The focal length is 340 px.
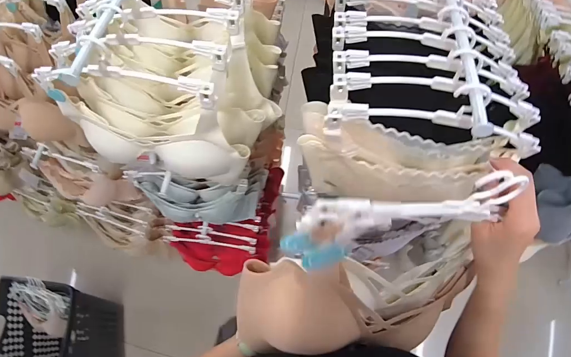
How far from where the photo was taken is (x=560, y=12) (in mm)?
422

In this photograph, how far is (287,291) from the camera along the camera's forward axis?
11.47 inches

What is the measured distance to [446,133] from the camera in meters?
0.417

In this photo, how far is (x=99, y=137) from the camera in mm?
500

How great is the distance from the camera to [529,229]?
0.257m

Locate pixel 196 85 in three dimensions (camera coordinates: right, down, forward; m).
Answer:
(-0.096, -0.098, 0.349)

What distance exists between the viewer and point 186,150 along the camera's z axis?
0.510 metres

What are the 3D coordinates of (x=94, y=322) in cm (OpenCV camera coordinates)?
(-68.1, 53.3, 102.4)

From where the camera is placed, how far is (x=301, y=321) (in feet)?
0.979

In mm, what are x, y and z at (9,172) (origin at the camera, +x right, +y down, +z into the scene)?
(-791, -1, 752)

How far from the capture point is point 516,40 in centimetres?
54.2

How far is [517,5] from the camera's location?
0.523 meters
